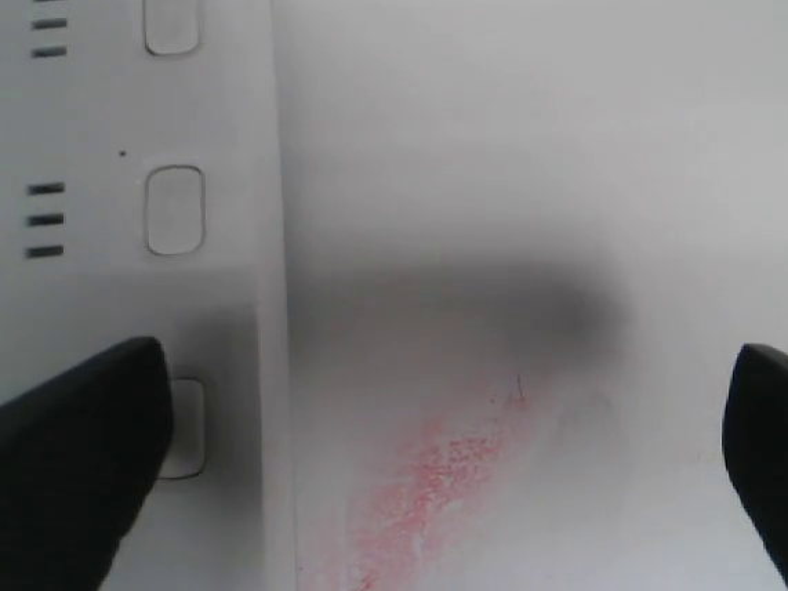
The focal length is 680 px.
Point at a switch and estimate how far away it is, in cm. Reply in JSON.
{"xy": [175, 188], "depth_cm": 13.2}
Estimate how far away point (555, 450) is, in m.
0.150
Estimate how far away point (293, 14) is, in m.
0.168
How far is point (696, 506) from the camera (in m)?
0.147
